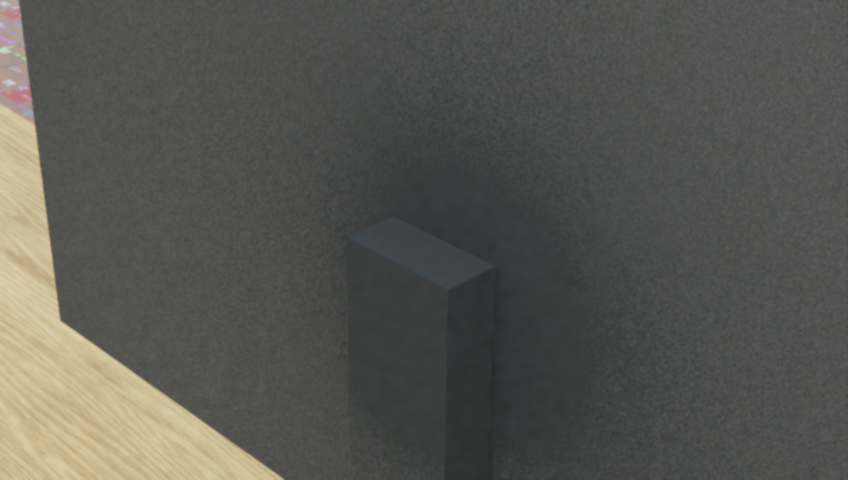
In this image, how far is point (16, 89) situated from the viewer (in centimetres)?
332.2

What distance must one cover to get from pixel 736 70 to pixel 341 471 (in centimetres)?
31.0

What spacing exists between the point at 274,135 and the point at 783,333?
9.85 inches

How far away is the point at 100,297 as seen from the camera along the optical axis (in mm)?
775

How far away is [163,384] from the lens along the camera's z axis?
75.6 centimetres

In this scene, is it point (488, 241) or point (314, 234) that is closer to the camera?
point (488, 241)

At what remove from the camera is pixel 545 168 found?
1.623ft

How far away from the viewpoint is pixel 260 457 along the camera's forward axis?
70.6 centimetres

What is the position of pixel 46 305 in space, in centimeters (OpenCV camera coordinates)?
(-27.5, 4.8, 103.9)

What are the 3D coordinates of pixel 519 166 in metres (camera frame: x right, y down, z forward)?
(0.034, -0.026, 0.504)

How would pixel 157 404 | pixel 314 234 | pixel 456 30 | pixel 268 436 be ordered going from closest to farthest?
pixel 456 30, pixel 314 234, pixel 268 436, pixel 157 404

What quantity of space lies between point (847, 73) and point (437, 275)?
0.587ft

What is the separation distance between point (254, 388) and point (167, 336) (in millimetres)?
72

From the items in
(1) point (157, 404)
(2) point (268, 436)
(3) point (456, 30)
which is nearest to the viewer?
(3) point (456, 30)

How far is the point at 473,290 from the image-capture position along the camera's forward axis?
52.4 cm

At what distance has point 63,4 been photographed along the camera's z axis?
69.9cm

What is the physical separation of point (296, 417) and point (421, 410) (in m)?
0.135

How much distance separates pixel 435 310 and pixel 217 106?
0.167 m

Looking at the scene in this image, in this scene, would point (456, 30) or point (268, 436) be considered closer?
point (456, 30)

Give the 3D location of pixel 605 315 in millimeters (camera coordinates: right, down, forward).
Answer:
(63, 26, 497)

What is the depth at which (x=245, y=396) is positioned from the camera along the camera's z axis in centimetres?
69.7

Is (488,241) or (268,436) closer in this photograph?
(488,241)

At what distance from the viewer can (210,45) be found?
618mm
